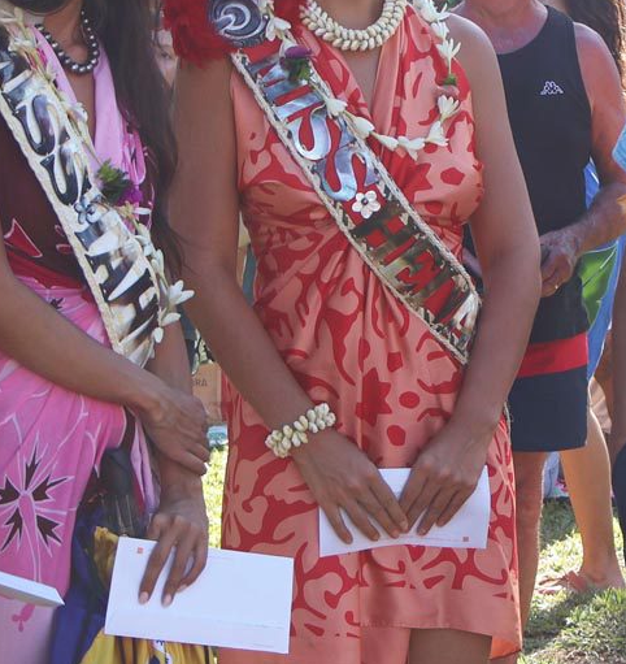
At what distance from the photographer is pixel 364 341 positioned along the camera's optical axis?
10.3 feet

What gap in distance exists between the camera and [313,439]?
10.1ft

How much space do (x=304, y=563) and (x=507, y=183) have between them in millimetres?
771

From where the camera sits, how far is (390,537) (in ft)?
10.2

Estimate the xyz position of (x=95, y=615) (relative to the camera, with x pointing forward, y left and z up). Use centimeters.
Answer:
(278, 33, -43)

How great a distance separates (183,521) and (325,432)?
0.34m

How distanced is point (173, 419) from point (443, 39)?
87 centimetres

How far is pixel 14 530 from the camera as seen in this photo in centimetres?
275

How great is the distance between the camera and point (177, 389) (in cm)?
295

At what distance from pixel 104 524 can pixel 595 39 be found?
2440mm

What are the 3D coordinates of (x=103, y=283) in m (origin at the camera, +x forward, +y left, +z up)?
(2.81, 0.32, 0.07)

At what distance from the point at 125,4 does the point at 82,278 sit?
478 millimetres

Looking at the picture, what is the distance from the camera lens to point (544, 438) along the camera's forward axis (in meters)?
4.83

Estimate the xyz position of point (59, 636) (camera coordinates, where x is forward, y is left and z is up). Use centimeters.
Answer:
(273, 38, -46)

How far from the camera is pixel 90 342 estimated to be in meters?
2.78

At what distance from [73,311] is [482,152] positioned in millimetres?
845

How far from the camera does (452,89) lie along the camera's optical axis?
3.21 meters

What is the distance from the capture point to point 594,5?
519 cm
